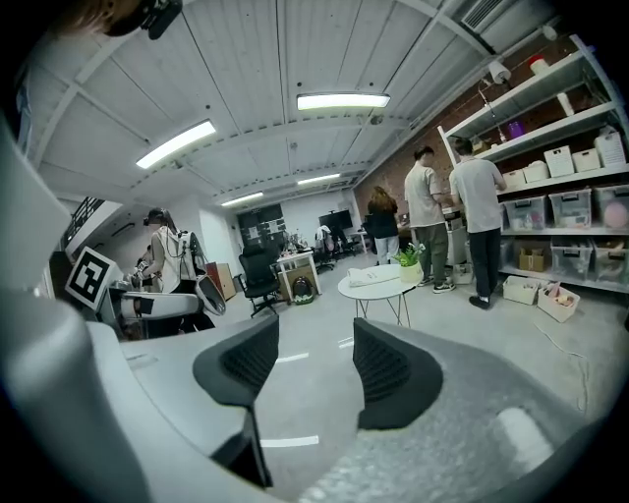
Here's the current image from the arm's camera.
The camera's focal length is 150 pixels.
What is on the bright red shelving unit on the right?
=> The shelving is white; it holds bins and boxes.
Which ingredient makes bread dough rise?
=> Yeast
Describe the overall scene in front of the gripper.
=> This is a wide fisheye view of an indoor workspace with a pale floor, a white ceiling and bright strip lights. Several people are standing around, some of them near tall shelves stacked with bins and boxes on the right. Office chairs and desks can be seen further back.
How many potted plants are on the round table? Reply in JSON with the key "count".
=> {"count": 1}
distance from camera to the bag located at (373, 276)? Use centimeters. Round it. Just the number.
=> 83
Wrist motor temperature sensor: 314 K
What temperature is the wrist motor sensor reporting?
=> 314 K
